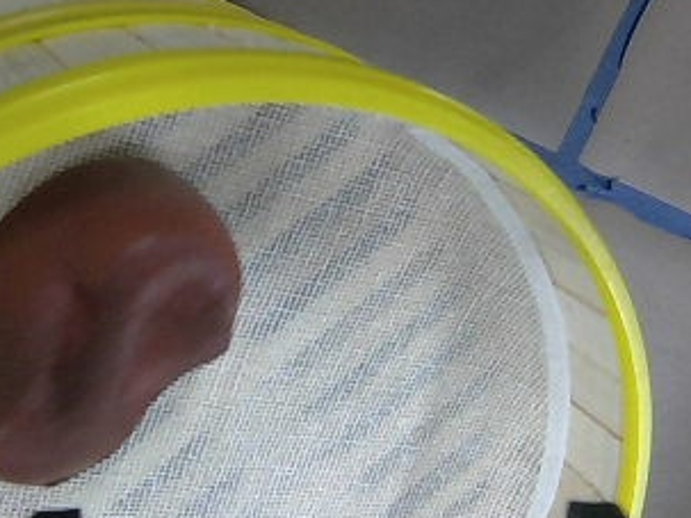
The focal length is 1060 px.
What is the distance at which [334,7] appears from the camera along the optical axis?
317 mm

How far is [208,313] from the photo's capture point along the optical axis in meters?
0.199

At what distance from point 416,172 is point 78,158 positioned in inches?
3.26

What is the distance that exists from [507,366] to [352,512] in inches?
2.13

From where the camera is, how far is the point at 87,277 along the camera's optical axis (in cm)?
18.1

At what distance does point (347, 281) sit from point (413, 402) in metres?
0.041

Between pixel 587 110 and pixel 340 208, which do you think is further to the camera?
pixel 587 110

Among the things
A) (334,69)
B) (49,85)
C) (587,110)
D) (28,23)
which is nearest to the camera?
(49,85)

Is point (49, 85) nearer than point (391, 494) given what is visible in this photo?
Yes

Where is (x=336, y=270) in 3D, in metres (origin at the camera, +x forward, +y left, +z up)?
(0.246, 0.002, -0.003)

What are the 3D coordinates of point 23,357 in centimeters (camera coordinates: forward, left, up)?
(17.9, 5.5, -1.7)

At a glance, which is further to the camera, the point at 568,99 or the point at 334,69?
the point at 568,99

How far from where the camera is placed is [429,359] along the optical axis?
0.268 m

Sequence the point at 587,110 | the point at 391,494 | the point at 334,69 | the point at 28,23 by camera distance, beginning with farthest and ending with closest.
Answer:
the point at 587,110 > the point at 391,494 > the point at 28,23 > the point at 334,69

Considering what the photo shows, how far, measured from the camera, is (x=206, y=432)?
247mm

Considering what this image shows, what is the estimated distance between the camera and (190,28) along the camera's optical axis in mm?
214

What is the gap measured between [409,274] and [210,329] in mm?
68

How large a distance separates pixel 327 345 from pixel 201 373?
0.031m

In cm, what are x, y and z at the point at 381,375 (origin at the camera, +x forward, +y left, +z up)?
(26.3, -0.9, -2.8)

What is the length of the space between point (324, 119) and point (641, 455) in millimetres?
112

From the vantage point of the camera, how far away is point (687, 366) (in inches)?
17.51

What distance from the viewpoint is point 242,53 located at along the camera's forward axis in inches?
7.27

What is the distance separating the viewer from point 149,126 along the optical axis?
0.666 feet
